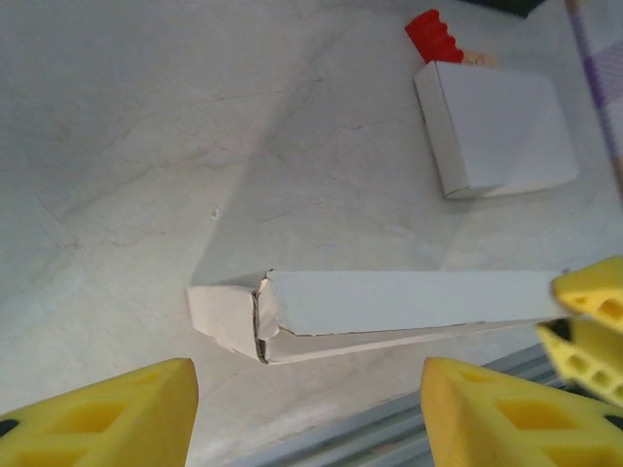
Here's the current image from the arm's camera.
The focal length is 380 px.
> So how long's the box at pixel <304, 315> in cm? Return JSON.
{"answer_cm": 21.9}
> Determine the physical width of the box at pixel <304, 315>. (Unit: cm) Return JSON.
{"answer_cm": 3.1}
